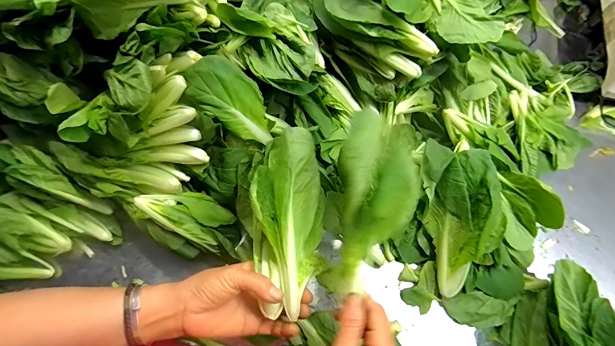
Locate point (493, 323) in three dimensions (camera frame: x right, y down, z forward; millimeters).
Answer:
(234, 190, 408)

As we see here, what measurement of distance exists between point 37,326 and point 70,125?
7.88 inches

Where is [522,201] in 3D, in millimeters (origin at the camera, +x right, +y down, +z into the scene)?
(278, 36, 419)

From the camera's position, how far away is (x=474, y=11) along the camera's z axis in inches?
15.58

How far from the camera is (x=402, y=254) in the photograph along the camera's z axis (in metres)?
0.436

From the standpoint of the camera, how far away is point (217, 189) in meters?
0.410

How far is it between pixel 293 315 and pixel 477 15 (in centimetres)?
40.5

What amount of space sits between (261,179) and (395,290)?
241 millimetres

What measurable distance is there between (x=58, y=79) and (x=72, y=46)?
0.163 feet

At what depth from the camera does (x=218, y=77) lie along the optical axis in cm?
36.3

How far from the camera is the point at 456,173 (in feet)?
1.298

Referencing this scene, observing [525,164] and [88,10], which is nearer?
[88,10]

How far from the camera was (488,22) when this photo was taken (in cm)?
38.3

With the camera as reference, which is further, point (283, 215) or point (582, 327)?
point (582, 327)

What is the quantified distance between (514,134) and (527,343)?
277 millimetres

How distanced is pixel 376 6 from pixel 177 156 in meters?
0.306

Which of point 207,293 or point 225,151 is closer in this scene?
point 207,293

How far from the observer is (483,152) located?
1.337ft

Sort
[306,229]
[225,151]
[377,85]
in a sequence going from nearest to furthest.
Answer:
[306,229], [225,151], [377,85]

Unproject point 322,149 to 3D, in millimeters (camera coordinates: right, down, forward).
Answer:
(21, -32, 447)

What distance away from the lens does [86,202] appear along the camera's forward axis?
43.1 centimetres

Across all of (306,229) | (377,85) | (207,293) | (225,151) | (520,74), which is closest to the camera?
(207,293)

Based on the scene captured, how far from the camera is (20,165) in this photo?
1.327 ft
